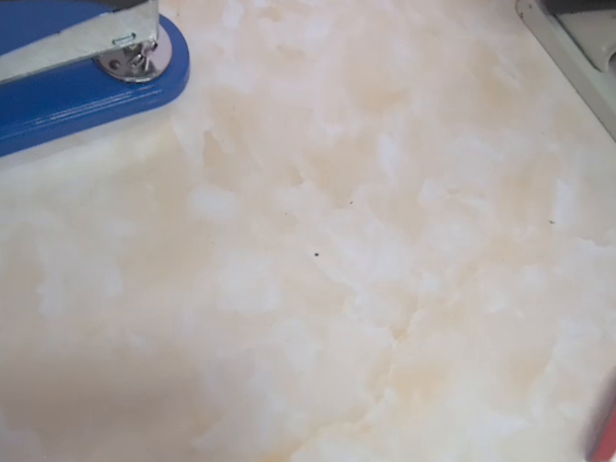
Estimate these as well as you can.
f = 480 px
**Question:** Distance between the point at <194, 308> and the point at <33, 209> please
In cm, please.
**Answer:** roughly 6.1cm

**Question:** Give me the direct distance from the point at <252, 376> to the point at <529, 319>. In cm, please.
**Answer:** roughly 11.6cm

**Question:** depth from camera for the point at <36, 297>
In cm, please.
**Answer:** roughly 14.4cm

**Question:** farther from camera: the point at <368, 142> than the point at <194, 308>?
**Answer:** yes

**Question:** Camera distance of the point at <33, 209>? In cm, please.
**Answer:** roughly 15.3cm

